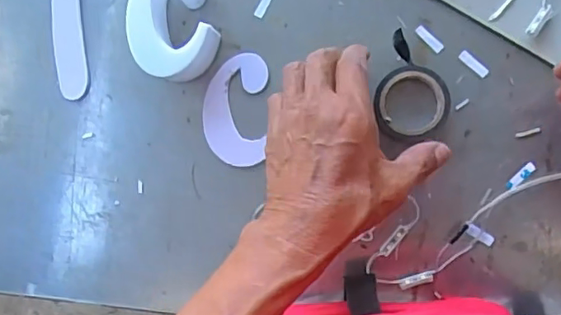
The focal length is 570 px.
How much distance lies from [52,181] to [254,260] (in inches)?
9.27

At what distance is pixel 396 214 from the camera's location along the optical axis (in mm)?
448

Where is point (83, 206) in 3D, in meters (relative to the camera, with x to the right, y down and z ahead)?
(-0.166, 0.041, 0.485)

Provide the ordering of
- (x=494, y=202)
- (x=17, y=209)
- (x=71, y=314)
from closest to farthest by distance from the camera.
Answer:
(x=494, y=202) < (x=17, y=209) < (x=71, y=314)

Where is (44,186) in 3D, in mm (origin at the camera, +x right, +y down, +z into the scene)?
(-202, 25, 491)

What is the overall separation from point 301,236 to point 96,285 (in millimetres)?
229

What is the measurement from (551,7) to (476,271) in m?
0.208

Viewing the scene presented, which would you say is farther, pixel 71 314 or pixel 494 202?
pixel 71 314

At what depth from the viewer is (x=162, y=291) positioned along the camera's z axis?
0.476 metres

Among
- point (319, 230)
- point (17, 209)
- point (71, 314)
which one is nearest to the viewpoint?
point (319, 230)

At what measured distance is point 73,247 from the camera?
1.601 ft

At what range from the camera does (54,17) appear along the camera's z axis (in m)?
0.489

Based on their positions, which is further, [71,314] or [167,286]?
[71,314]

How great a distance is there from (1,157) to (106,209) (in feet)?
0.351

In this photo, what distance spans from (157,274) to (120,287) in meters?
0.034

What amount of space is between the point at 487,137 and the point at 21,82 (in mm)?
390

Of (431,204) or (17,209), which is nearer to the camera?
(431,204)

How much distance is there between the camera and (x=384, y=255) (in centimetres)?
44.6

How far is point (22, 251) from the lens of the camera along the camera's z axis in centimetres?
49.7

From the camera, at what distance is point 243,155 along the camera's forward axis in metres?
0.464

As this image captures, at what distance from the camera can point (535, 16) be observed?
16.92 inches

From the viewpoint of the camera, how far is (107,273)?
1.579 feet

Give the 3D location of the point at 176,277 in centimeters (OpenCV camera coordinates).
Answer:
(-8.6, 9.9, 47.4)
